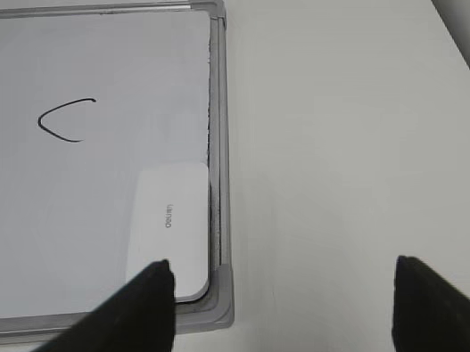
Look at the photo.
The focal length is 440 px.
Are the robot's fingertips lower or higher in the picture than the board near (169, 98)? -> Lower.
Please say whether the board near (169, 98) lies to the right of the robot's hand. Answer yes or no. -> No.
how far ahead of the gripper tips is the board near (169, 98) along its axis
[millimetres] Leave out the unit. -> 383
